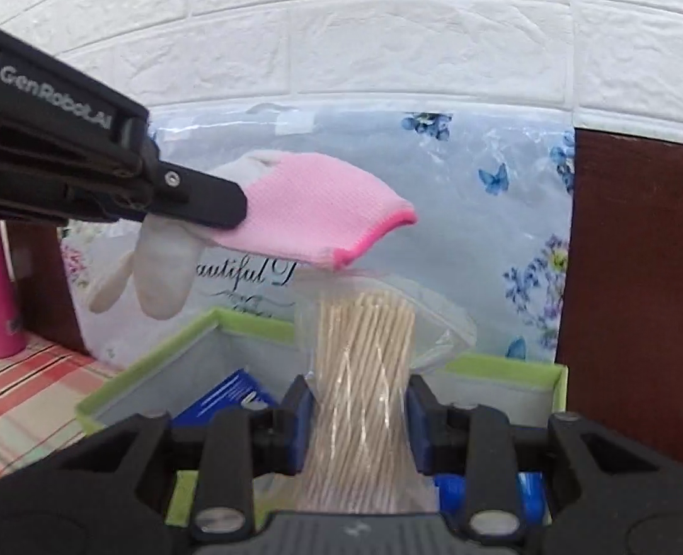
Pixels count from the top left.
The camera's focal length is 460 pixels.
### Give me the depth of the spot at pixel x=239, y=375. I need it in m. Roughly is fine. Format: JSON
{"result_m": 0.33}

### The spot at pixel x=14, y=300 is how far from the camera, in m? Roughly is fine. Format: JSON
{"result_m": 0.51}

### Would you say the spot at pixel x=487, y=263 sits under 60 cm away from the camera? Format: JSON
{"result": true}

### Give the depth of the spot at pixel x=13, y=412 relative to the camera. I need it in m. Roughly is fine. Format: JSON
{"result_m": 0.38}

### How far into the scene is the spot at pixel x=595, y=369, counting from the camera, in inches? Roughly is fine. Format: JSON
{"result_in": 11}

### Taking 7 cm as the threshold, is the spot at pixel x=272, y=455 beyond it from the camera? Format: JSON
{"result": true}

